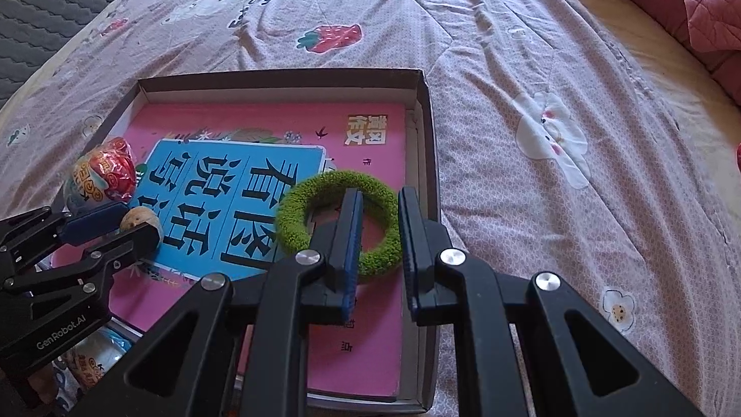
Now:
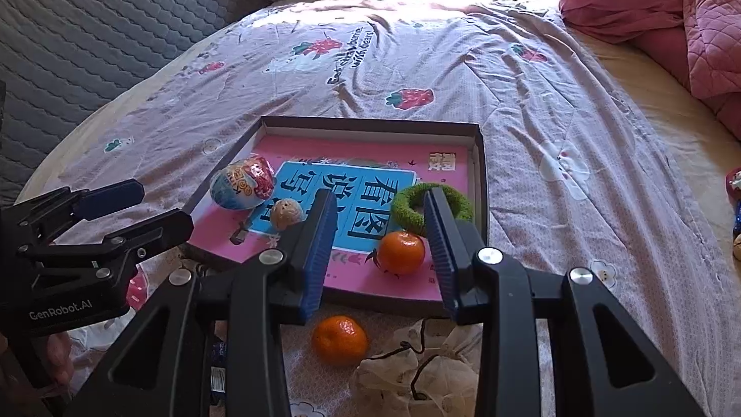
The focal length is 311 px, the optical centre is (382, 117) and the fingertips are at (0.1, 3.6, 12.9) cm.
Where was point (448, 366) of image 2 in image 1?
out of view
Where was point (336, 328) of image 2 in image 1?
out of view
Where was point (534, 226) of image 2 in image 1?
[515, 239]
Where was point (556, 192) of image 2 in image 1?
[546, 178]
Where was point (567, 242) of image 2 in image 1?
[568, 265]
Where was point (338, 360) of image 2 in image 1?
out of view
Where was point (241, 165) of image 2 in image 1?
[89, 157]
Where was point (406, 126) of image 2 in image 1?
[317, 77]
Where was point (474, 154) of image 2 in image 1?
[415, 115]
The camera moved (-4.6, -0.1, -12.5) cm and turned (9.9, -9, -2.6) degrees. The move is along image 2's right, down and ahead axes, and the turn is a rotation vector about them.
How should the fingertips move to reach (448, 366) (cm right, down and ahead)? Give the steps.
Match in image 1: out of view, so can't triangulate
Depth: about 13.5 cm
Right of the camera: about 3.8 cm
Down from the camera: about 14.5 cm
Offset = (right, down, depth) - fingertips = (3.8, 14.5, 13.5) - (0.1, 3.6, 12.9) = (3.7, 10.9, 0.6) cm
Between the fingers? no
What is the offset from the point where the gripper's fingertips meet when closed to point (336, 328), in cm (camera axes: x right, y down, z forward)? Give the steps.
Match in image 1: out of view, so can't triangulate
Depth: about 17.7 cm
Right of the camera: about -3.2 cm
Down from the camera: about 14.5 cm
Offset = (right, down, depth) - fingertips = (-3.2, 14.5, 17.7) - (0.1, 3.6, 12.9) = (-3.3, 10.9, 4.8) cm
Between the fingers? no
